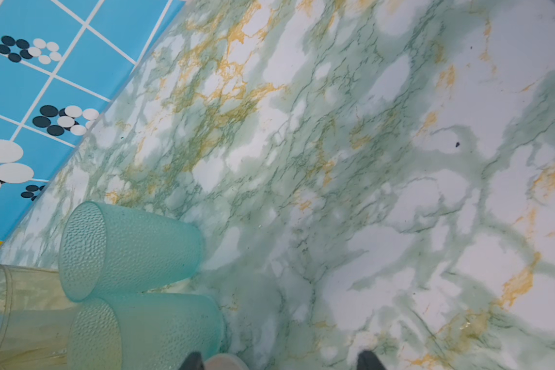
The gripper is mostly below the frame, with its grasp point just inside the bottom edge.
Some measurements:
**Question:** What is the depth value of the frosted tumbler at pixel column 134, row 333? Report lengths in meters.
**Answer:** 0.239

**Question:** Relative to my fingertips, how far to the side is the frosted tumbler at pixel column 134, row 333? Report lengths in meters. Count right as positive.
**Answer:** -0.104

